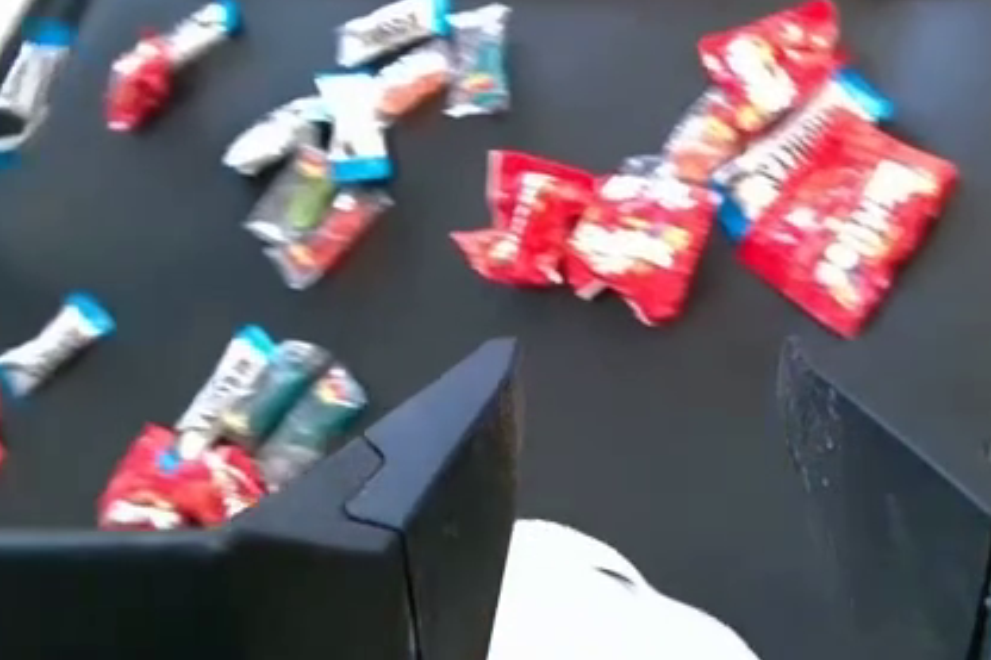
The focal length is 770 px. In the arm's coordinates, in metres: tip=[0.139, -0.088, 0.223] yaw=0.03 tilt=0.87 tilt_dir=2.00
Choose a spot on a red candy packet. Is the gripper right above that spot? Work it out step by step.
Red candy packet: at (539, 189)
Where the gripper would land: (865, 503)
Offset right in the image ≈ -0.138 m
Offset up in the image ≈ 0.158 m
Image right, in the arm's axes = (cos(yaw), sin(yaw)) = (cos(0.03), sin(0.03)) = (1.000, 0.030)
Image up, in the arm's axes = (-sin(yaw), cos(yaw)) = (-0.030, 1.000)
Move = offset right · image right + offset up · image up = -0.138 · (1.000, 0.030) + 0.158 · (-0.030, 1.000) = (-0.143, 0.154) m
New position = tip + move = (0.139, -0.088) + (-0.143, 0.154) = (-0.004, 0.066) m
Length of the move = √((-0.143)² + 0.154²) = 0.210 m
Lined up (within 0.02 m)? 0.210 ≥ 0.02, so no
